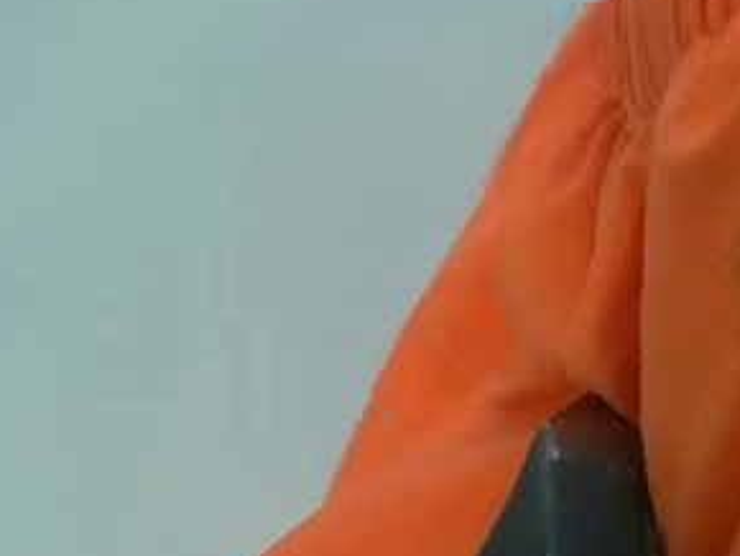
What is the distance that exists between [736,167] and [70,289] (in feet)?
1.06

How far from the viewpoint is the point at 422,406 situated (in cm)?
12.9

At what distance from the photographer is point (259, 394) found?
0.32 metres

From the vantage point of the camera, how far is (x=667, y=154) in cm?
7.2

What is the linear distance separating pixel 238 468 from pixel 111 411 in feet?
0.16

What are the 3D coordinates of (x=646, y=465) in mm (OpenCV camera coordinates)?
(20, 13, 70)

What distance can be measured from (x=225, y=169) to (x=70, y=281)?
2.67 inches

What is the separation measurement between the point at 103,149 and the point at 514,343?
1.053 feet

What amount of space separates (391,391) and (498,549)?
0.07 m

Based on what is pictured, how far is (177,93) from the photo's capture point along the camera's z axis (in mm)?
422

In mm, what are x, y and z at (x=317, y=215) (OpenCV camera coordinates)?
(-17, -21, 363)

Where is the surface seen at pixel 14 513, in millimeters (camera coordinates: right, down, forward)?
(-103, 70, 310)

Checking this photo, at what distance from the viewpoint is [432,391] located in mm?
128

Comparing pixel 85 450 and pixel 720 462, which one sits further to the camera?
pixel 85 450

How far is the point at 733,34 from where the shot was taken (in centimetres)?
7.3

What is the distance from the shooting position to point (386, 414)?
0.446ft

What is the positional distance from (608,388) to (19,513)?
0.867ft

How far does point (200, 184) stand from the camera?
385 millimetres

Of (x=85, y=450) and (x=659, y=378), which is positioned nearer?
(x=659, y=378)

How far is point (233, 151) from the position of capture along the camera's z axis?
392 millimetres
